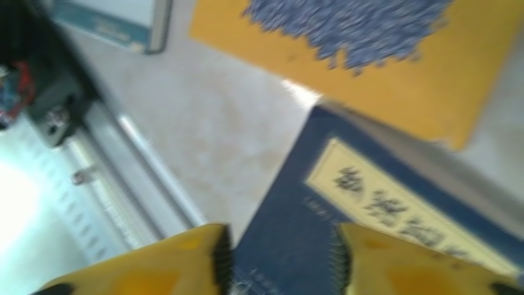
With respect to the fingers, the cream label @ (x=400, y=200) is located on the right.
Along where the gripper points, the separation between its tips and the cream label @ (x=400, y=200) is 7cm.
